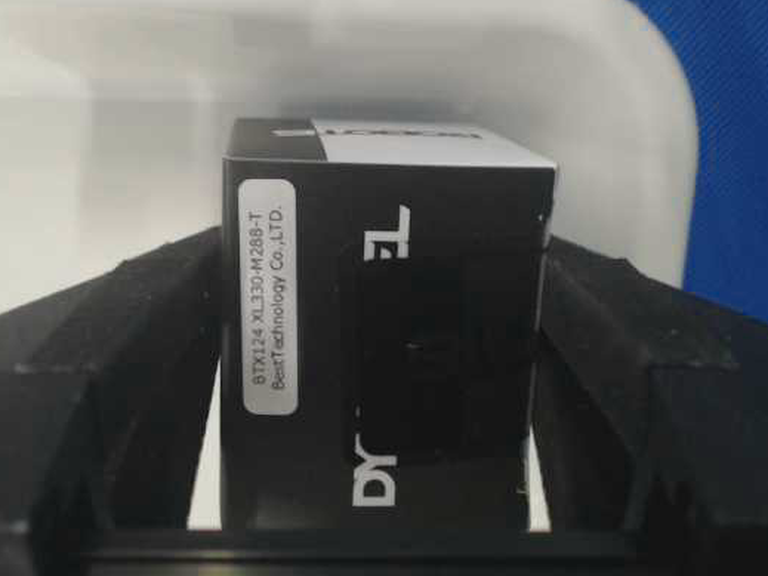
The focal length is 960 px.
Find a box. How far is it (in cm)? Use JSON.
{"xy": [385, 243], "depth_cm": 13.1}
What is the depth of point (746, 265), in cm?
21.1
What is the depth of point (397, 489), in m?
0.140
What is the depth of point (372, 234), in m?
0.131
